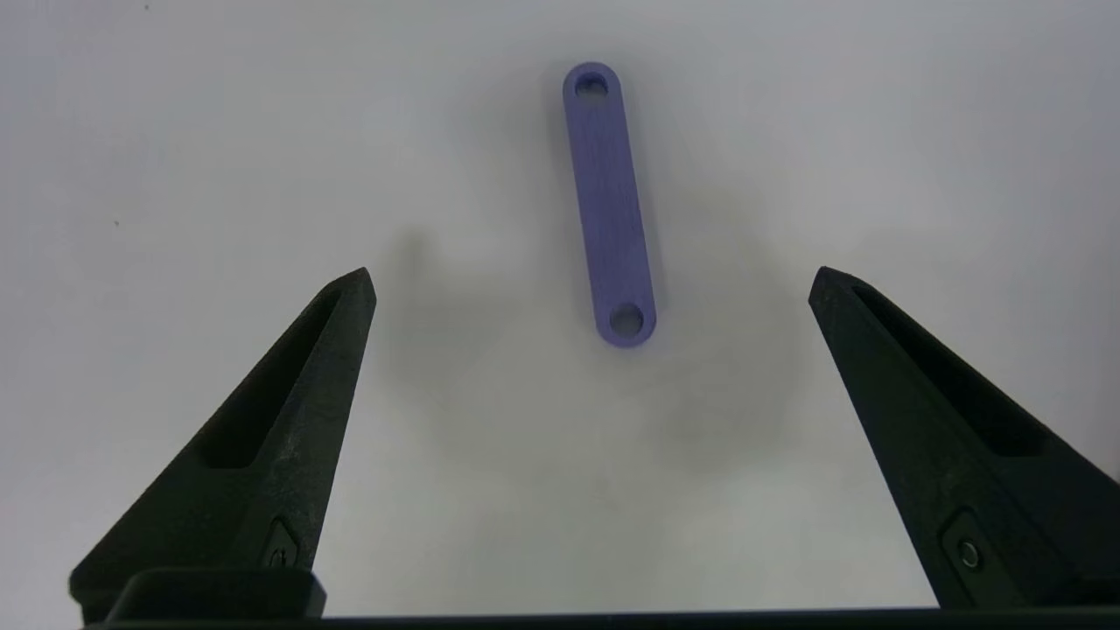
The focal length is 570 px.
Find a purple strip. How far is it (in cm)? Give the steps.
Position in the image: (609, 203)
Edge pixels: (588, 62), (630, 347)
Size in the image = sqrt((630 - 588)**2 + (347 - 62)**2) = 288 px
Actual size ~ 8.7 cm
Depth = focal length * actual size / size in the image = 570 * 8.7 / 288 = 17.2 cm
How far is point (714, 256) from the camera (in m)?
0.175
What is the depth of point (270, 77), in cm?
18.9
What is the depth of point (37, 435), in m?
0.181
